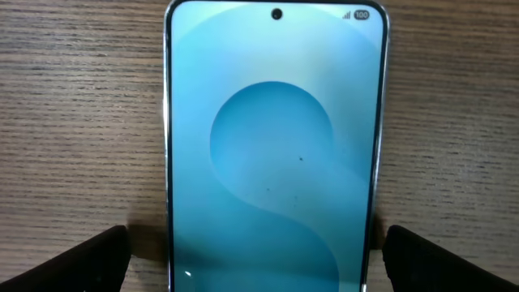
<question>Tell me the along-axis distance from the gripper's tips to the phone @ (x=275, y=146).</question>
<answer>0.9cm</answer>
<question>The phone @ (x=275, y=146) relative to the end effector axis, up/down, as seen from the wrist camera?
[1] down: 3.3cm
[2] up: 3.3cm</question>
<answer>[2]</answer>
<question>How far left or right should I steer the arm to line up with the phone @ (x=275, y=146)?</question>
<answer>right: 0.6cm</answer>
